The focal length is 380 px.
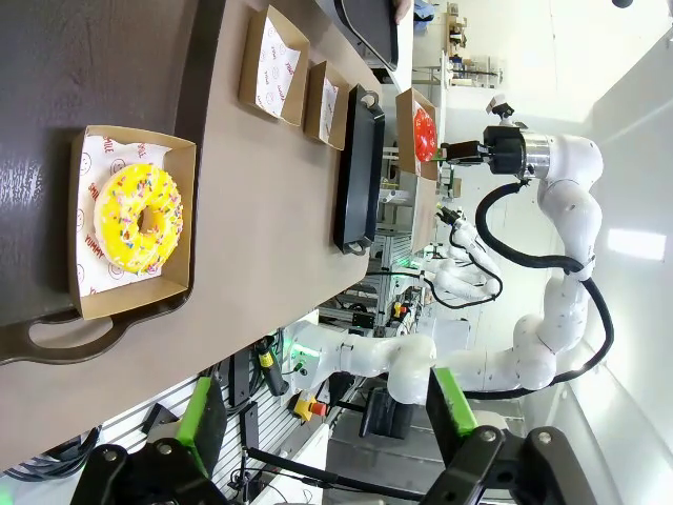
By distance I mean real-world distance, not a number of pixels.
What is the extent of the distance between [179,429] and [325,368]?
966 millimetres

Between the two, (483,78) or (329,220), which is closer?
(329,220)

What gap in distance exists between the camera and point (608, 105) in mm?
2921

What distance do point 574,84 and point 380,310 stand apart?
353.7cm

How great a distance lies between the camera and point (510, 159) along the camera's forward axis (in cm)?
61.2

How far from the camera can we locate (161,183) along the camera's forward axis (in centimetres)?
29.7

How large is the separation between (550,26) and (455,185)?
2461mm

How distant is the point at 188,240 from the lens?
35.0cm

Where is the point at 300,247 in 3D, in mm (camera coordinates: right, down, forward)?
(-64, -17, 682)

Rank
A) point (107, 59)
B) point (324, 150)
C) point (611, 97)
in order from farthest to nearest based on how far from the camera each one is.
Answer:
point (611, 97) > point (324, 150) > point (107, 59)

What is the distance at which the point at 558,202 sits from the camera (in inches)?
23.58

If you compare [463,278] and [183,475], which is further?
[463,278]

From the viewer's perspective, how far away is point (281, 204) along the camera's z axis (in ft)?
1.95

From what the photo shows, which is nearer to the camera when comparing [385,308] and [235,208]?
[235,208]

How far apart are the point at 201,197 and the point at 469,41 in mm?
4768

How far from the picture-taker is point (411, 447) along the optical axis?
165.06 inches

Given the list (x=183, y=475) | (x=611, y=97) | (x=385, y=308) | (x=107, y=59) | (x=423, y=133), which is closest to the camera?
(x=183, y=475)

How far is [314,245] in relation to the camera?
751mm

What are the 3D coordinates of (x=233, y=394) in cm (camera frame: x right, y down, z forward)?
(-22.1, 29.6, 76.8)

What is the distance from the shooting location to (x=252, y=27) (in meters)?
0.43

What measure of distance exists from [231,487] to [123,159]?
777 millimetres

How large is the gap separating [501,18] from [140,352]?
5.20 meters

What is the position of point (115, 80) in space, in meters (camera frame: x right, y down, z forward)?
(-0.189, -0.151, 0.263)
